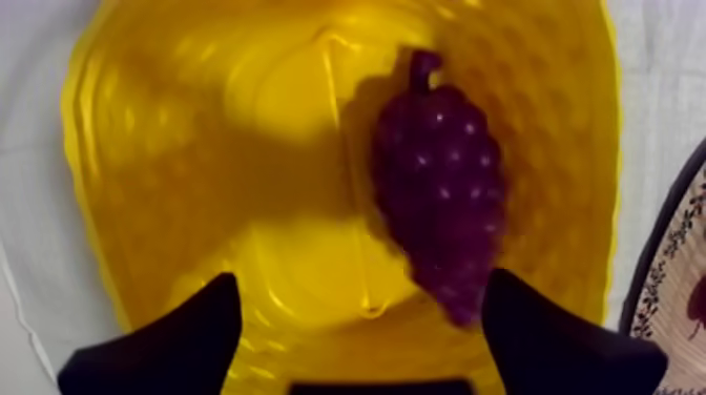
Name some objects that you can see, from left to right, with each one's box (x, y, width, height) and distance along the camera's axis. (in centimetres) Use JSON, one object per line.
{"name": "yellow plastic basket", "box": [62, 0, 557, 395], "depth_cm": 21.0}
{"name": "purple toy grapes", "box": [372, 50, 133, 277], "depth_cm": 17.6}
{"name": "decorative patterned plate", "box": [621, 141, 85, 254], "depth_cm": 25.2}

